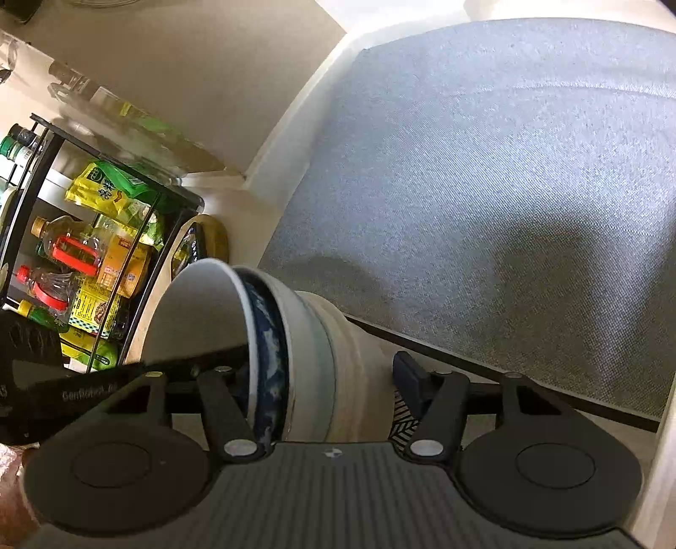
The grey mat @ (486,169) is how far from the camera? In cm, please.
17.4 centimeters

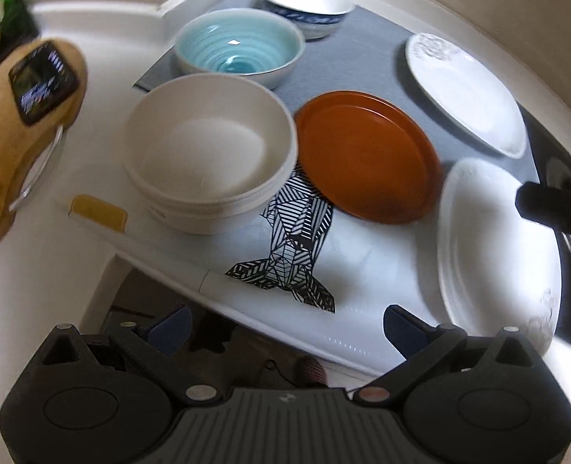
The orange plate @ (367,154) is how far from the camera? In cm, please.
26.3 centimeters

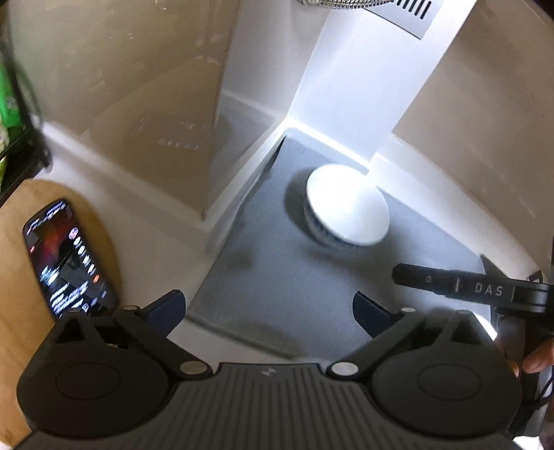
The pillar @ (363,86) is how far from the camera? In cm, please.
27.6 centimeters

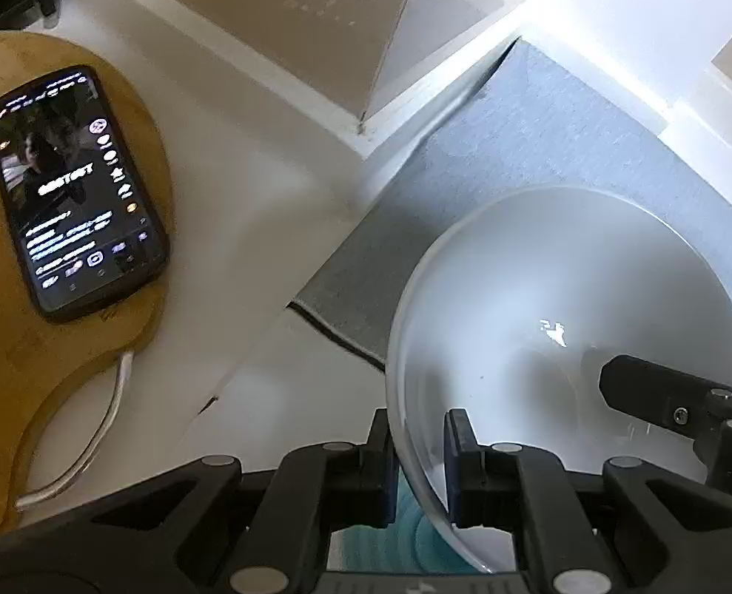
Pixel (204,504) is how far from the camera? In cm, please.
7.8 centimeters

